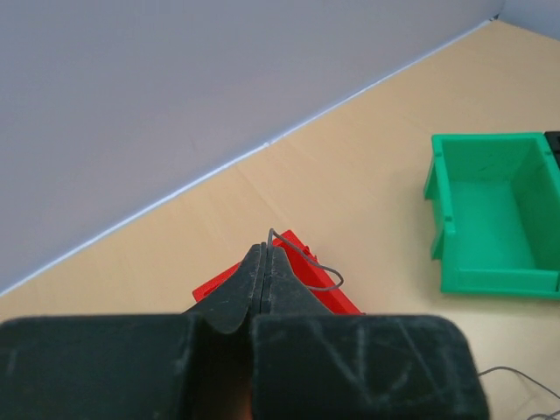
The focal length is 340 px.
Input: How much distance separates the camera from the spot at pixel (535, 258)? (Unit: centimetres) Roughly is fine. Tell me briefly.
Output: The z-distance from the camera to the spot at pixel (535, 258) is 37 cm.
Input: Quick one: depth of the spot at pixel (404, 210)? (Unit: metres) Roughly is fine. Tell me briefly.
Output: The z-distance from the camera to the spot at pixel (404, 210) is 0.45 m.
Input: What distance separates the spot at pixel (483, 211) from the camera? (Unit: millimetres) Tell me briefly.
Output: From where the picture was taken, the spot at pixel (483, 211) is about 423 mm away.
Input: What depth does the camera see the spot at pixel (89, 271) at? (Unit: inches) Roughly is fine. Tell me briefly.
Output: The spot at pixel (89, 271) appears at a camera distance of 19 in.
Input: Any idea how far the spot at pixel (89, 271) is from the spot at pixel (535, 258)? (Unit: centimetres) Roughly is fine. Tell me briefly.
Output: Straight-line distance, the spot at pixel (89, 271) to the spot at pixel (535, 258): 56 cm.
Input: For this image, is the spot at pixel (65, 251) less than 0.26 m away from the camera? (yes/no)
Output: no
